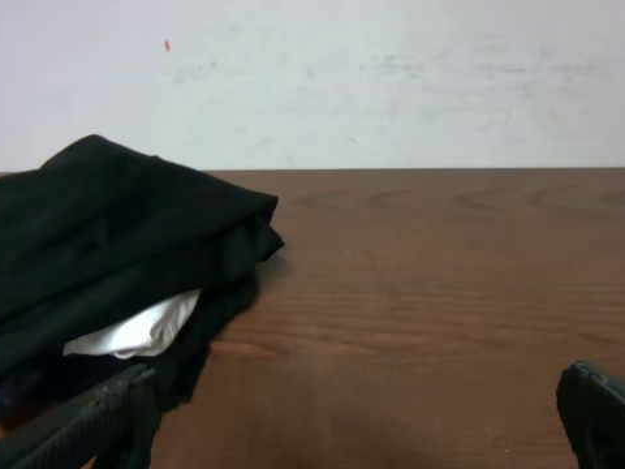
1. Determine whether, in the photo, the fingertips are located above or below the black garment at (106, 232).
below
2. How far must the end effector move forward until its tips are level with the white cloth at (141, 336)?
approx. 12.1 cm
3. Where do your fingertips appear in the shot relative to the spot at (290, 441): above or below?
above
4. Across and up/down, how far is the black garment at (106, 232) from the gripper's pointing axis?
left 17.0 cm, then down 4.9 cm
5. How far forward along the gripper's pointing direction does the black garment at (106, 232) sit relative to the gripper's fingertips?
approx. 18.0 cm
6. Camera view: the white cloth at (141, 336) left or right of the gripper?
left
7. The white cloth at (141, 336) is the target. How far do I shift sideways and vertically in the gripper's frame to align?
left 12.7 cm, then down 8.7 cm
